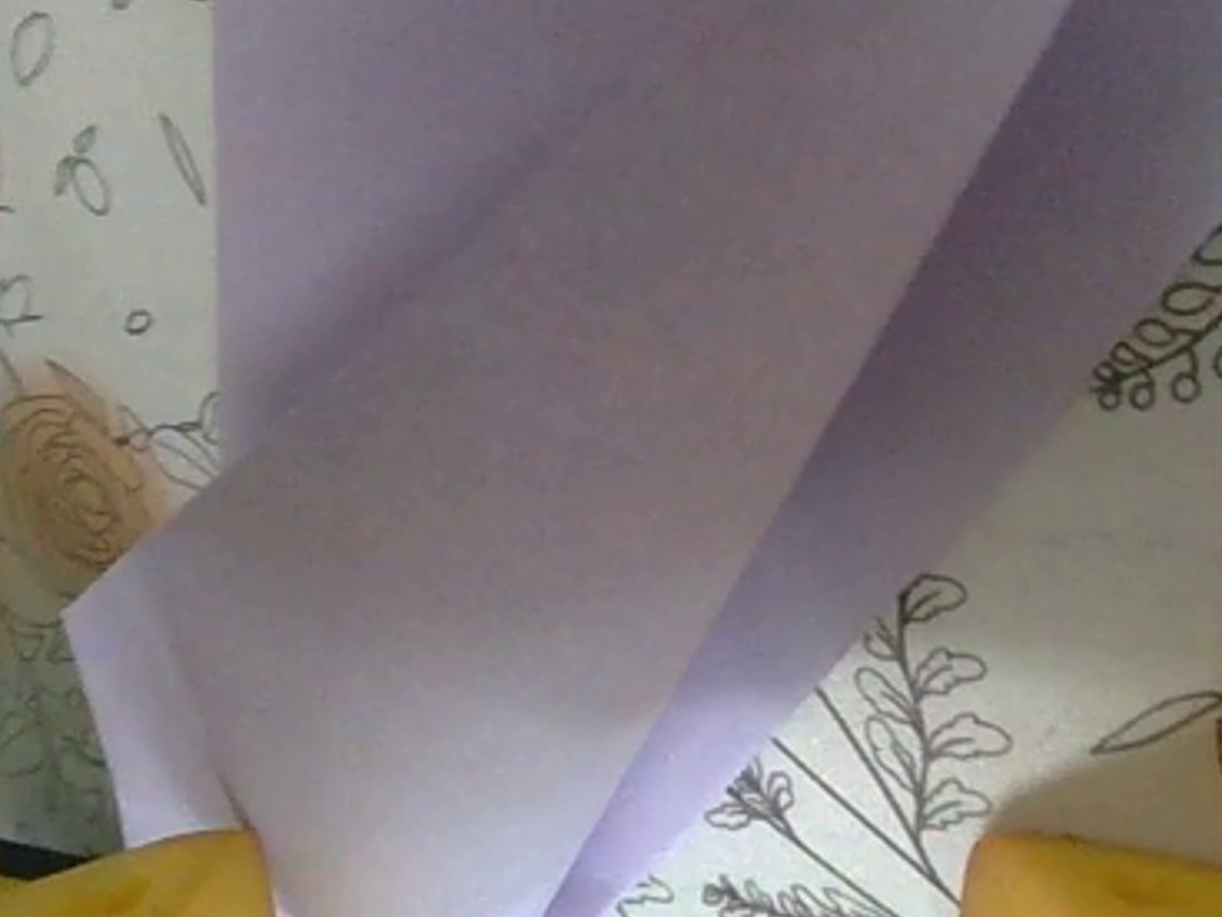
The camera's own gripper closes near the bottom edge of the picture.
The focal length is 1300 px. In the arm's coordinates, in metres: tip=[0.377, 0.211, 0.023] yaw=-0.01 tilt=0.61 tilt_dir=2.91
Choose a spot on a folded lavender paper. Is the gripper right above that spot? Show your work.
Folded lavender paper: at (675, 400)
Going straight down, the gripper lands at: (702, 819)
Gap right in the picture ≈ 0.002 m
Gap up in the picture ≈ 0.036 m
Picture right, in the arm's axes = (cos(yaw), sin(yaw)) = (cos(-0.01), sin(-0.01)) = (1.000, -0.010)
Picture up, in the arm's axes = (-sin(yaw), cos(yaw)) = (0.010, 1.000)
Move = gap right × picture right + gap up × picture up = 0.002 × (1.000, -0.010) + 0.036 × (0.010, 1.000) = (0.002, 0.036) m
Target = tip + move = (0.377, 0.211) + (0.002, 0.036) = (0.379, 0.247) m
Distance to move = √(0.002² + 0.036²) = 0.036 m
Lined up (within 0.02 m)? 0.036 ≥ 0.02, so no
